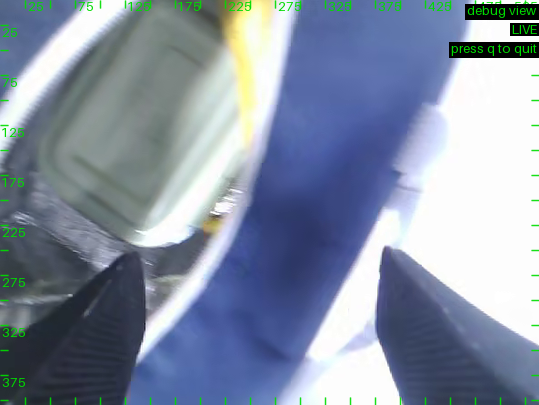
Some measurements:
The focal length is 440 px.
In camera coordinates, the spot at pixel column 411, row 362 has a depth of 10cm.
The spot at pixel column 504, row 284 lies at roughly 30cm from the camera.
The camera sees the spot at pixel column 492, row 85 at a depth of 29cm.
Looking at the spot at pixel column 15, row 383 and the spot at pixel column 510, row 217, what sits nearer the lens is the spot at pixel column 15, row 383.
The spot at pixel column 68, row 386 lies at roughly 8cm from the camera.
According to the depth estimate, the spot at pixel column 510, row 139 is 29cm from the camera.
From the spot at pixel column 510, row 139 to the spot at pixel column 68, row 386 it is 30cm.
